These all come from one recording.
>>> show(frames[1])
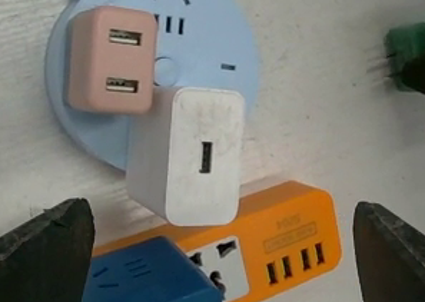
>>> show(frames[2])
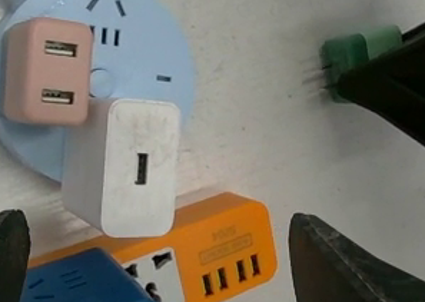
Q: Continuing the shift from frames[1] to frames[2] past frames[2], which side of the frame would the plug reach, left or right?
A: Left.
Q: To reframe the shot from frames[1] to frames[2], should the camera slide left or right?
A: Right.
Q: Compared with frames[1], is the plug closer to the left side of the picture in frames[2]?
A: Yes.
